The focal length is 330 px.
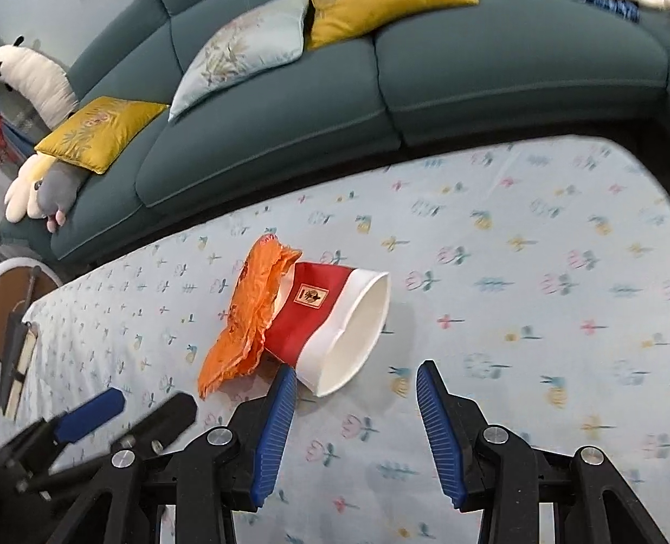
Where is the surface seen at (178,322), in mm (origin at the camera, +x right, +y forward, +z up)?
(-161, 317, -50)

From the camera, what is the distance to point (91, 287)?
455 mm

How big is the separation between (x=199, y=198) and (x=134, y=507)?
856mm

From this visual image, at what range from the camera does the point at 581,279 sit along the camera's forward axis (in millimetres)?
182

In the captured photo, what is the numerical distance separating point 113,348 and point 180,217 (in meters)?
0.62

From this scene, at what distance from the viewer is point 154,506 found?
0.209 ft

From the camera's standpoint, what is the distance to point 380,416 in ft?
0.64

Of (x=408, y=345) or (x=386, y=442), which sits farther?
(x=408, y=345)

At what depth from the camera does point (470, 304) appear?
0.21 meters

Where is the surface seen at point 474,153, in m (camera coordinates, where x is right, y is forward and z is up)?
(0.127, 0.280, 0.112)

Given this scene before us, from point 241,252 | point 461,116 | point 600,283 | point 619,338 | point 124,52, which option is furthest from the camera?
point 124,52

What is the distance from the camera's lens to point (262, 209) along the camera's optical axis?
353 mm

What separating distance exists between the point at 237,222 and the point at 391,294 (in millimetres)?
204

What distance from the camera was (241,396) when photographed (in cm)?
24.3

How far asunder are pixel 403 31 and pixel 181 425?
793mm

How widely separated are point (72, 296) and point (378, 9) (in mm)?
884

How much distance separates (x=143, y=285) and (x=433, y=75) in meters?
0.60

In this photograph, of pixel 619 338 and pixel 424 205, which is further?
pixel 424 205

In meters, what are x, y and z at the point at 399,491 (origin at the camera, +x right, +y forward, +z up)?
(0.036, 0.164, -0.128)

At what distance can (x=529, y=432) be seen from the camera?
0.15m

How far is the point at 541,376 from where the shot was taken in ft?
0.54

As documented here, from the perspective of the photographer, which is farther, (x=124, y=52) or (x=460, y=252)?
(x=124, y=52)

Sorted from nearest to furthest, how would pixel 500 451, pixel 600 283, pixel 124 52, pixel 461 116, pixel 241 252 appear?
pixel 500 451, pixel 600 283, pixel 241 252, pixel 461 116, pixel 124 52
